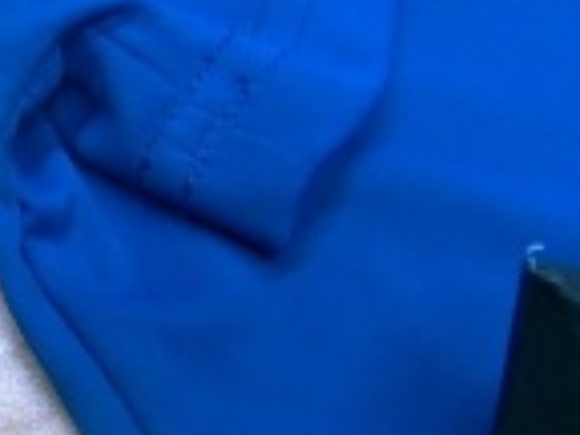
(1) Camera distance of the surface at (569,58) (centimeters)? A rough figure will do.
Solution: 15 centimeters
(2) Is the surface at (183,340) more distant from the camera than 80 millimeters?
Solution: Yep
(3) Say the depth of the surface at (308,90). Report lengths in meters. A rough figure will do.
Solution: 0.11 meters
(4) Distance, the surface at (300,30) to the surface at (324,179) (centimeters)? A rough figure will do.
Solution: 2 centimeters
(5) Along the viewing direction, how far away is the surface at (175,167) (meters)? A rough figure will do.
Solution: 0.11 meters
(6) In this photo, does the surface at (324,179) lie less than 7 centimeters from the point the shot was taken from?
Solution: Nope
